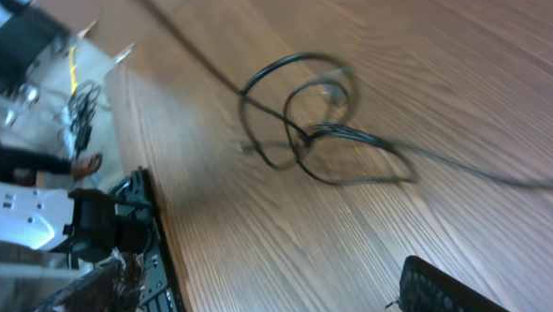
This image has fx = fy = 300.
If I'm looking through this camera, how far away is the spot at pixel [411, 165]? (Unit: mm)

The spot at pixel [411, 165] sits about 386 millimetres away.

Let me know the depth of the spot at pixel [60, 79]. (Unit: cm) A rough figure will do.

Roughly 304 centimetres.

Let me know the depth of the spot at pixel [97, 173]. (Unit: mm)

2155 millimetres from the camera.

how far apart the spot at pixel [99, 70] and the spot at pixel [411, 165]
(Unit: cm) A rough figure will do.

The distance is about 306 centimetres.

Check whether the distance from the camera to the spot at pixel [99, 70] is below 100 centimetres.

nope

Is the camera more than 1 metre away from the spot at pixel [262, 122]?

nope

